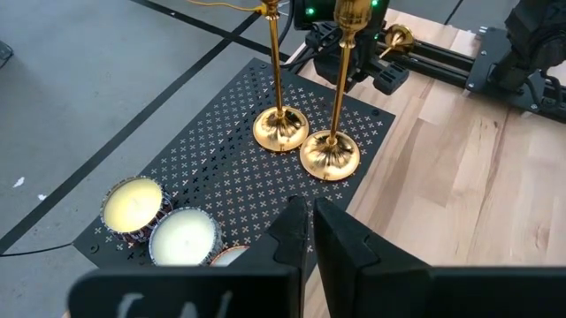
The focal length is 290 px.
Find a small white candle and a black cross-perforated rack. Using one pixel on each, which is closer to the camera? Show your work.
Small white candle: at (183, 244), depth ≈ 24.7 cm
Black cross-perforated rack: at (221, 175), depth ≈ 32.1 cm
Depths: 24.7 < 32.1
Answer: small white candle
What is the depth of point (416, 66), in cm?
58.9
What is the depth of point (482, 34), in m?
0.630
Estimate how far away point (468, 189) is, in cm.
45.3
